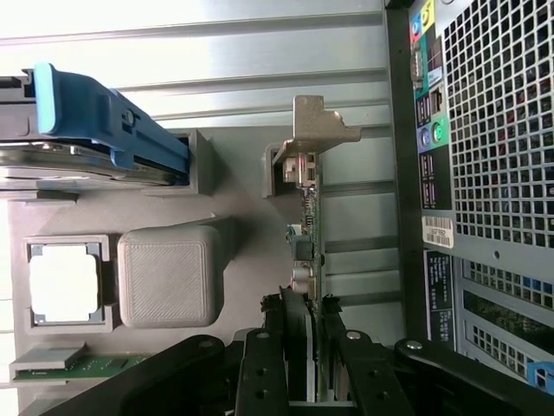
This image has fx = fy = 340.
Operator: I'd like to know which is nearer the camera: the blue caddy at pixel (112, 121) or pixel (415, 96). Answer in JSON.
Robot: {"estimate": "blue caddy at pixel (112, 121)"}
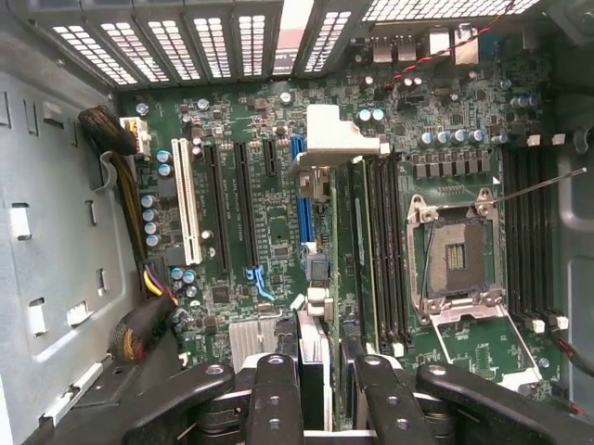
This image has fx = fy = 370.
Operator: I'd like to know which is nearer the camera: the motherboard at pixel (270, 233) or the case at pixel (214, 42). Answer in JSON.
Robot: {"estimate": "case"}
